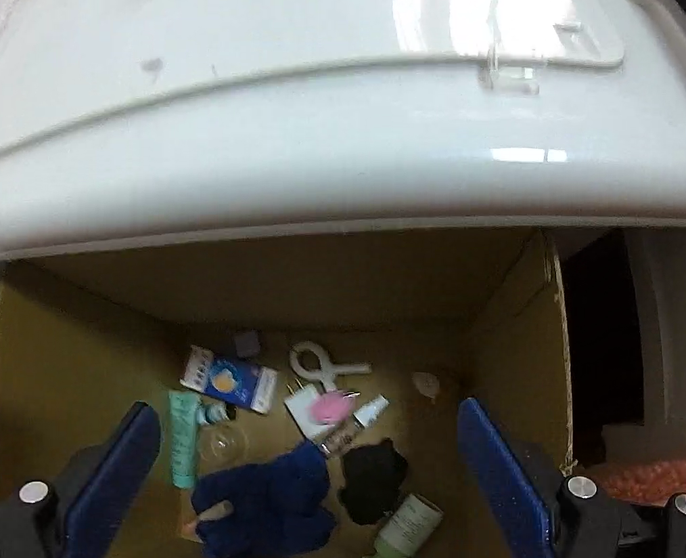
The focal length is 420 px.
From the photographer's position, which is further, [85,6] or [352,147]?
[85,6]

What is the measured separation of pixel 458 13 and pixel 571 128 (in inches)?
3.11

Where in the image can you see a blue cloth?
[264,502]

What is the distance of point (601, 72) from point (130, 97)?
22.8 cm

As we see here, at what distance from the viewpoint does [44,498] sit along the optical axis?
2.25 inches

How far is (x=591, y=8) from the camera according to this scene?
0.158 metres

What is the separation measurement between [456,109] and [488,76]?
0.080 feet

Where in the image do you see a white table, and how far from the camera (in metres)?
[305, 95], 0.162 metres

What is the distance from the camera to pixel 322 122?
156 mm

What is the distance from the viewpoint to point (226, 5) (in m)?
0.194

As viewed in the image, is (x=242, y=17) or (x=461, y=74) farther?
(x=242, y=17)

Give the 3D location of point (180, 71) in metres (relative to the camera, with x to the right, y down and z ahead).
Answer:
(-0.079, -0.105, 0.180)

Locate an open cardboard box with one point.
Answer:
(48, 366)

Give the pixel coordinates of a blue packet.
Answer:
(231, 379)

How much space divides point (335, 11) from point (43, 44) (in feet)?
0.822

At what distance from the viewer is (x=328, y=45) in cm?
16.8

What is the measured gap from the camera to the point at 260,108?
0.163 metres

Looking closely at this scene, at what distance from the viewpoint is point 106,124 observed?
0.179 metres

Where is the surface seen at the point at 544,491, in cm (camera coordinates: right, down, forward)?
(4.3, 4.4, 7.2)

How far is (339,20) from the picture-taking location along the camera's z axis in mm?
173

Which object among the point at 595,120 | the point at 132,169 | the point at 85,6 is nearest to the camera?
the point at 595,120
